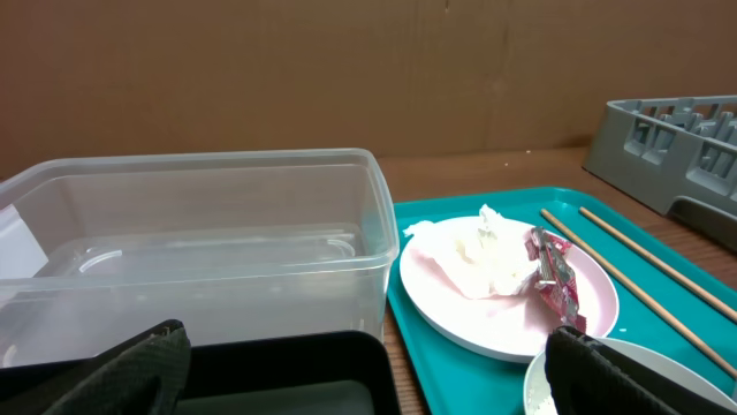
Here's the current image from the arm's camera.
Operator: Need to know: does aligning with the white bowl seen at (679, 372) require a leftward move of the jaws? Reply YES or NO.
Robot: NO.
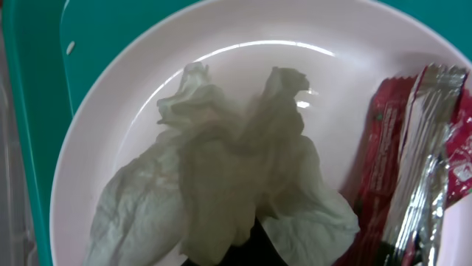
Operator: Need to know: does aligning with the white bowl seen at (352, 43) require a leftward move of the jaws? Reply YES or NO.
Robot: NO.
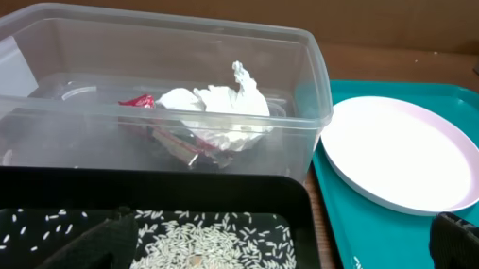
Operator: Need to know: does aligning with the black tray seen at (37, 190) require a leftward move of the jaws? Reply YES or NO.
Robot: YES.
